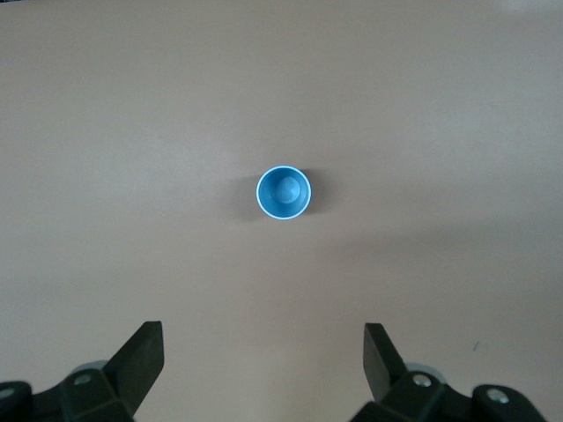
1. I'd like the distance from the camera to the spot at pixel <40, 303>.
63 cm.
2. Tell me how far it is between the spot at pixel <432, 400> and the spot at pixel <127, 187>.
60 cm.
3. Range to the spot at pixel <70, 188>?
61 cm.
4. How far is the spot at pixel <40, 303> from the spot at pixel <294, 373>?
49 cm.
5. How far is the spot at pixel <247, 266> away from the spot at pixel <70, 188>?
34 cm.
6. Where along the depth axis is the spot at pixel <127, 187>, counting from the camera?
60 cm.
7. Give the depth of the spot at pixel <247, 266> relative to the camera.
61 cm.
